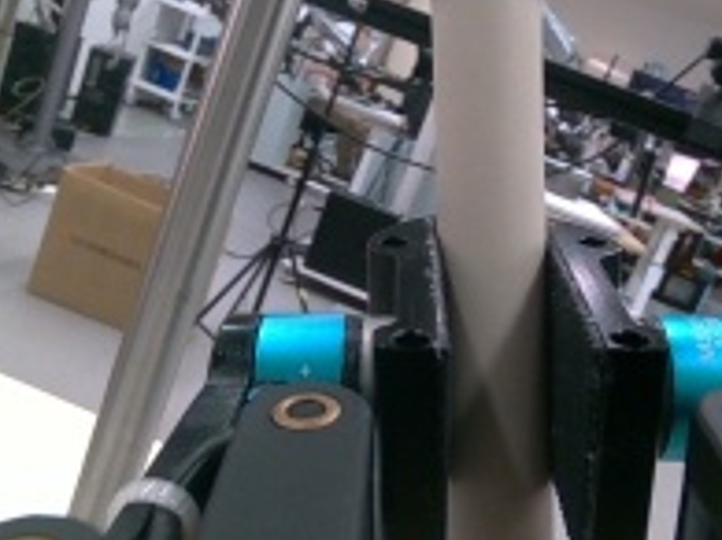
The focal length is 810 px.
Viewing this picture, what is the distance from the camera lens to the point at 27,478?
18.81 inches

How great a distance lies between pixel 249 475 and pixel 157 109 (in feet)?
17.299

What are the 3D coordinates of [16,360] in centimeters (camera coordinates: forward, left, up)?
(182.6, 75.6, -19.9)

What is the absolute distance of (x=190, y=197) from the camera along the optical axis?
0.741 ft

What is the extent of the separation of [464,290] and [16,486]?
0.444 metres

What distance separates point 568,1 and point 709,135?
436.0 cm

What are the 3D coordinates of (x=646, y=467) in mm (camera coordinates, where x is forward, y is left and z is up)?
(76, -27, -19)

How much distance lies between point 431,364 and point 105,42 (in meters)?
3.910

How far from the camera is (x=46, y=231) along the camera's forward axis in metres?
2.140

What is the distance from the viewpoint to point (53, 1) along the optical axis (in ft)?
10.807

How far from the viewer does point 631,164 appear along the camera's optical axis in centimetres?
423.6

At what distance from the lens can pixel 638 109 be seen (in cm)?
87.0

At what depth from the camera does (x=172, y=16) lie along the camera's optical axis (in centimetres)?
484.6

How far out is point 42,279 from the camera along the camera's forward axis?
7.115 feet

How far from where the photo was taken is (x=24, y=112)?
3.326 metres

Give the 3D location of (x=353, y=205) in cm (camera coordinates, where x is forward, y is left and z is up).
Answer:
(305.8, 2.2, 24.7)

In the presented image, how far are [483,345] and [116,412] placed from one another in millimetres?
174

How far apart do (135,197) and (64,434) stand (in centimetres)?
163.7
